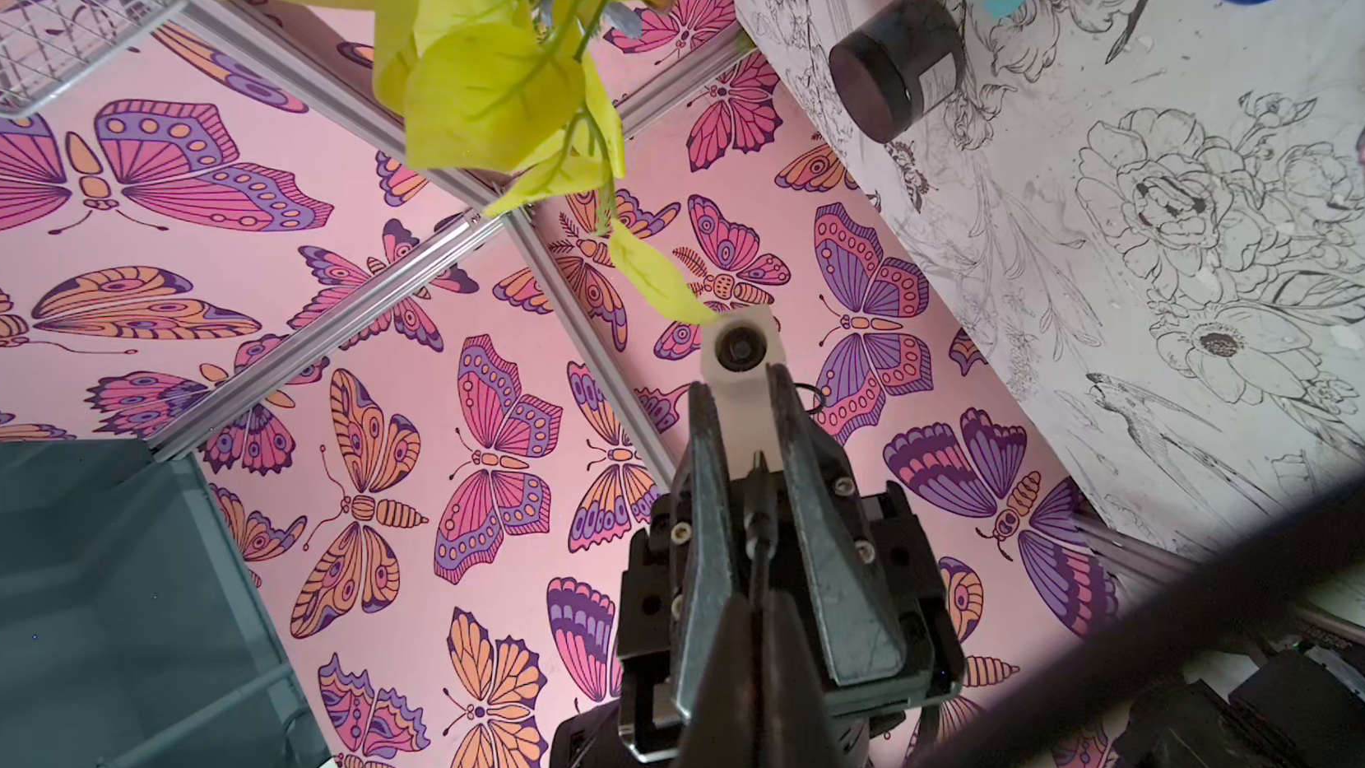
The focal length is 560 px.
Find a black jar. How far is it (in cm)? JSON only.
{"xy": [898, 62], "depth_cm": 34.0}
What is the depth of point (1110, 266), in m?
0.346
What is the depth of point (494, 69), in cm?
15.5
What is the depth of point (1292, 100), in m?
0.202
